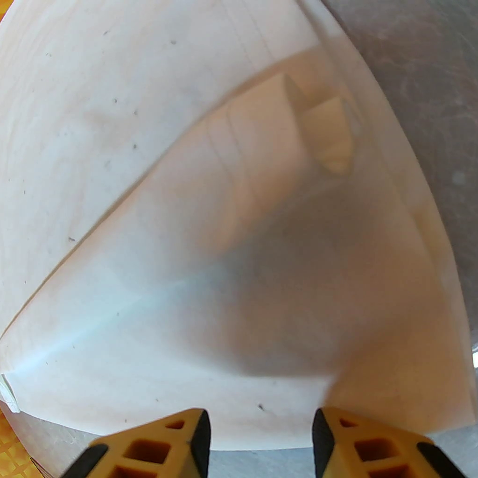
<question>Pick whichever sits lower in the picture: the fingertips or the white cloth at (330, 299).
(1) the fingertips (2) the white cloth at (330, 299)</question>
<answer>1</answer>
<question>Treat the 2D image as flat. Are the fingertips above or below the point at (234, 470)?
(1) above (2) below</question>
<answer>1</answer>
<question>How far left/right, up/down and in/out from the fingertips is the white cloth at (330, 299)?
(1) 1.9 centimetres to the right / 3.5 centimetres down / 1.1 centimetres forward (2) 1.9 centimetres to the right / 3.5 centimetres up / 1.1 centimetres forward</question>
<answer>2</answer>
